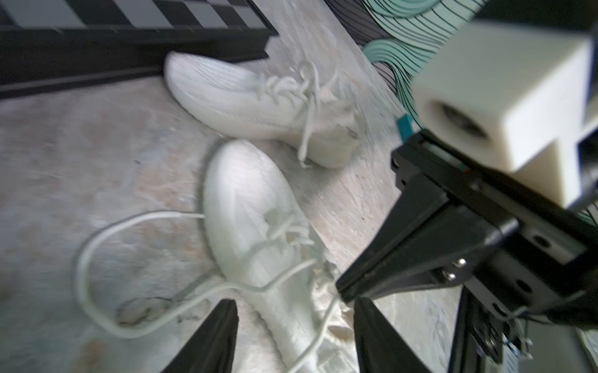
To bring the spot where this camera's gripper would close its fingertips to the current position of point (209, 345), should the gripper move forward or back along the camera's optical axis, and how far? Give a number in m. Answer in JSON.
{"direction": "back", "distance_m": 0.027}

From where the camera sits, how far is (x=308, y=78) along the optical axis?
24.2 centimetres

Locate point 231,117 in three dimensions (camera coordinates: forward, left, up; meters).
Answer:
(0.222, 0.067, 0.073)

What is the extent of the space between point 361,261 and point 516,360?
16.94 inches

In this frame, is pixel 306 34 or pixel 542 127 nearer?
pixel 542 127

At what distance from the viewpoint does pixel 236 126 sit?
0.231 meters

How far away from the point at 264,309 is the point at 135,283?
3.78 inches

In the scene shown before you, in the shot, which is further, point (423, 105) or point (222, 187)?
point (222, 187)

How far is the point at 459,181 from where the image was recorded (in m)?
0.112

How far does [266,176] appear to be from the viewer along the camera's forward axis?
20.8 cm

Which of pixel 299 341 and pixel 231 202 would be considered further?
pixel 231 202

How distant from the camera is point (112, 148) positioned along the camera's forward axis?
7.05 inches

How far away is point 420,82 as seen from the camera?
69 millimetres

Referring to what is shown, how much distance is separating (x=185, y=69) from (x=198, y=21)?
0.072 m

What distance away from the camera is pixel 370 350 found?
0.252 feet

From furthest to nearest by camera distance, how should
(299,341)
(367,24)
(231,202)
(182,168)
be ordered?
(367,24) → (182,168) → (231,202) → (299,341)

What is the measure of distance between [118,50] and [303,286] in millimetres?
244

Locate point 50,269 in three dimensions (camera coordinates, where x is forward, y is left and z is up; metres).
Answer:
(0.135, 0.158, -0.048)

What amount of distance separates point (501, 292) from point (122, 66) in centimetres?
32.5

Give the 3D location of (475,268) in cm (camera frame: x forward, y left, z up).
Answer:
(12.5, -10.7, -4.3)

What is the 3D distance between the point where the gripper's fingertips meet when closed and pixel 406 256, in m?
0.066

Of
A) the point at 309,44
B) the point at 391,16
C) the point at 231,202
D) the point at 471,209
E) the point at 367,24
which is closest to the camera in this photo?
the point at 471,209

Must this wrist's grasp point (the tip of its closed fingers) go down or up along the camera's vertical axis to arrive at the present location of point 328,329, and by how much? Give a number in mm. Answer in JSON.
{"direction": "down", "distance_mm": 44}

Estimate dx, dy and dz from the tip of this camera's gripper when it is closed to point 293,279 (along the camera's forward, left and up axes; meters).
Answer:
(0.067, 0.001, -0.015)

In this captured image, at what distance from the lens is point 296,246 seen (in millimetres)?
172

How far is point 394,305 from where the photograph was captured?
26.5 centimetres

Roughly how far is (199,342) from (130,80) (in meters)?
0.245
